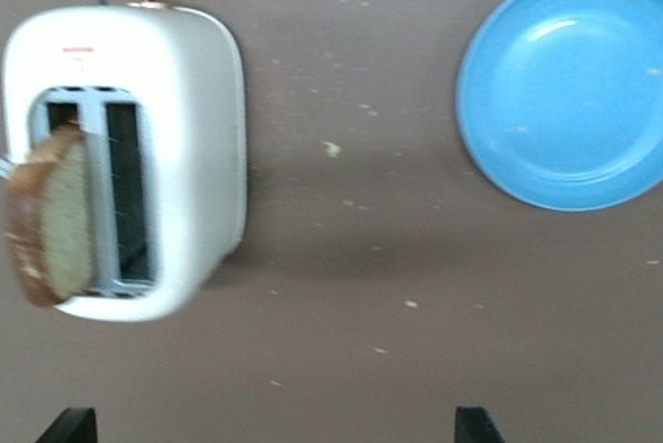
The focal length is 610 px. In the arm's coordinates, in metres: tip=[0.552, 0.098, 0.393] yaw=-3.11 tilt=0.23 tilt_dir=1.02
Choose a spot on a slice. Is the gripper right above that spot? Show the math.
Slice: at (50, 219)
Going straight down, the gripper lands at: (360, 137)
Offset right in the image ≈ -0.176 m
Offset up in the image ≈ -0.010 m
Image right, in the arm's axes = (cos(yaw), sin(yaw)) = (cos(-3.11), sin(-3.11)) = (-1.000, -0.032)
Image up, in the arm's axes = (-sin(yaw), cos(yaw)) = (0.032, -1.000)
Move = offset right × image right + offset up × image up = -0.176 × (-1.000, -0.032) + (-0.010) × (0.032, -1.000) = (0.176, 0.016) m
New position = tip + move = (0.552, 0.098) + (0.176, 0.016) = (0.728, 0.114) m
Distance to move = √(0.176² + 0.016²) = 0.177 m
Lined up (within 0.02 m)? 0.177 ≥ 0.02, so no
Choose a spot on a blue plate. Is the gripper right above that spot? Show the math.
Blue plate: at (585, 90)
Going straight down, the gripper lands at: (360, 137)
Offset right in the image ≈ 0.189 m
Offset up in the image ≈ 0.043 m
Image right, in the arm's axes = (cos(yaw), sin(yaw)) = (cos(-3.11), sin(-3.11)) = (-1.000, -0.032)
Image up, in the arm's axes = (-sin(yaw), cos(yaw)) = (0.032, -1.000)
Move = offset right × image right + offset up × image up = 0.189 × (-1.000, -0.032) + 0.043 × (0.032, -1.000) = (-0.188, -0.049) m
New position = tip + move = (0.552, 0.098) + (-0.188, -0.049) = (0.364, 0.049) m
Distance to move = √((-0.188)² + (-0.049)²) = 0.194 m
Lined up (within 0.02 m)? 0.194 ≥ 0.02, so no
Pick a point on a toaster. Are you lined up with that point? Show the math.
Toaster: at (147, 162)
Going straight down, the gripper lands at: (360, 137)
Offset right in the image ≈ -0.134 m
Offset up in the image ≈ 0.013 m, after correcting for the viewing angle (in raw pixels, the point is below the landing spot)
Image right, in the arm's axes = (cos(yaw), sin(yaw)) = (cos(-3.11), sin(-3.11)) = (-1.000, -0.032)
Image up, in the arm's axes = (-sin(yaw), cos(yaw)) = (0.032, -1.000)
Move = offset right × image right + offset up × image up = -0.134 × (-1.000, -0.032) + 0.013 × (0.032, -1.000) = (0.134, -0.009) m
New position = tip + move = (0.552, 0.098) + (0.134, -0.009) = (0.686, 0.089) m
Distance to move = √(0.134² + (-0.009)²) = 0.134 m
Lined up (within 0.02 m)? 0.134 ≥ 0.02, so no
